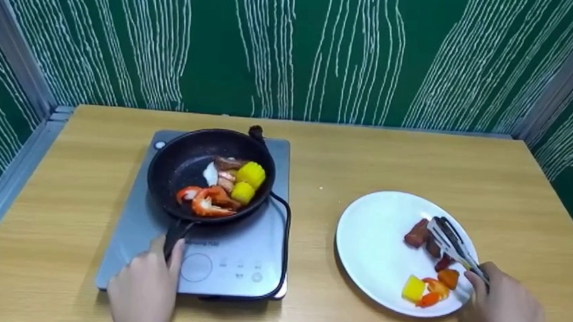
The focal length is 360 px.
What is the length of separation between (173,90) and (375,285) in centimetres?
62.6

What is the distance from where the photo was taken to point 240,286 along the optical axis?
0.528 metres

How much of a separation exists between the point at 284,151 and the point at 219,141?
13.5 cm

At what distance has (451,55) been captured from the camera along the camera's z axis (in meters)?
0.797

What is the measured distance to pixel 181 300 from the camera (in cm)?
54.8

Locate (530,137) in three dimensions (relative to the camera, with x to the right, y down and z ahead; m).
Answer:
(0.638, -0.061, 0.937)

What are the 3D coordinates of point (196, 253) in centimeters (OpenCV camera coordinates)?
(-14.1, 14.6, 56.0)

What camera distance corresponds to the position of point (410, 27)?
0.857 metres

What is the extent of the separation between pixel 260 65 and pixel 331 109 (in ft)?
0.700

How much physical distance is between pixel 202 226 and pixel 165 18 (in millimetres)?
427

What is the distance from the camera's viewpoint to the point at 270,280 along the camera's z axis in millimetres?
536

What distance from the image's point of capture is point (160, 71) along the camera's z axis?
82.5 centimetres

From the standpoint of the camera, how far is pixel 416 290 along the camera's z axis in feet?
1.870

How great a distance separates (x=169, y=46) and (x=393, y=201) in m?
0.563

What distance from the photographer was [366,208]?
0.672m

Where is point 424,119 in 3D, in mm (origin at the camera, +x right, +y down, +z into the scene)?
(355, -107, 931)

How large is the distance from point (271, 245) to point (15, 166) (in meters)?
0.588

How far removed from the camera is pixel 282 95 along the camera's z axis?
0.875 m
